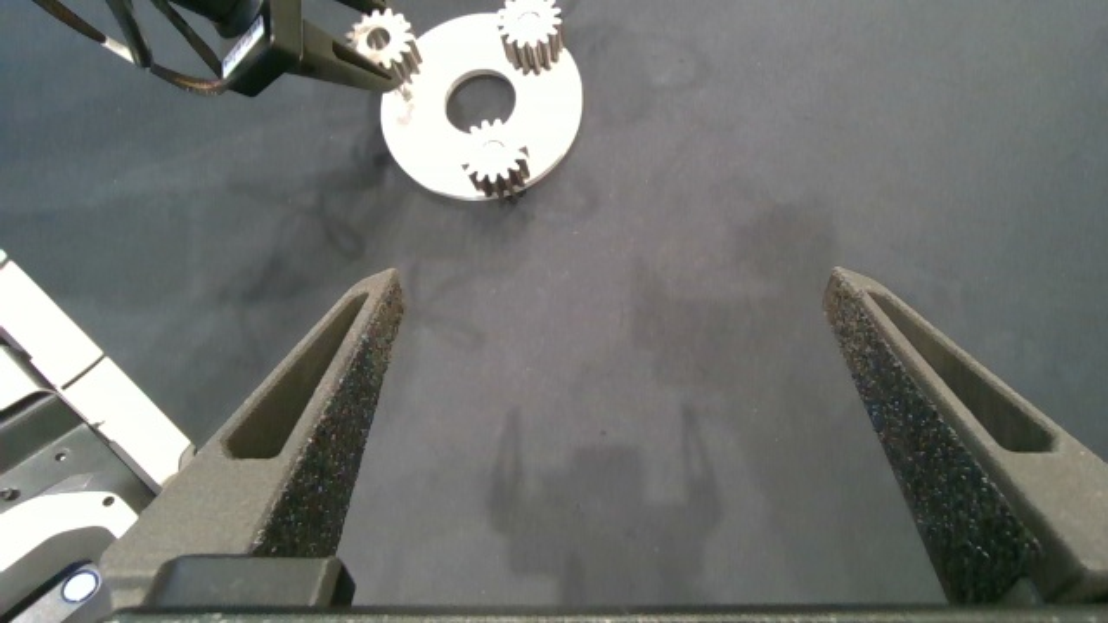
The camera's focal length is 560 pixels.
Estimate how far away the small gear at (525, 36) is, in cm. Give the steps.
Actual size ≈ 3.7 cm
Opposite edges: (503, 38), (561, 33)
Apparent size = √((561 - 503)² + (38 - 33)²) = 58 px
Distance from the camera = focal length · actual size / apparent size = 560 · 3.7 / 58 = 35.7 cm
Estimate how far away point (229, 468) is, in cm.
7.5
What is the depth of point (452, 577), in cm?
31.9
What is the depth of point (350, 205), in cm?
37.6
